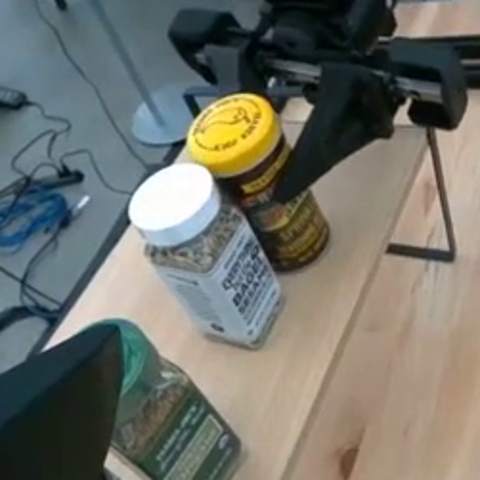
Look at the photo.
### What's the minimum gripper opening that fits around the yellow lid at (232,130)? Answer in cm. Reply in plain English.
4.7cm or so.

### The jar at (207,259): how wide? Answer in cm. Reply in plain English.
About 5.2cm, judging by the image.

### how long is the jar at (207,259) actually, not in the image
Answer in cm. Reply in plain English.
It measures roughly 11.3cm.

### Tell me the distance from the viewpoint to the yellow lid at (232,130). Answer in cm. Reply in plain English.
31.6cm from the camera.

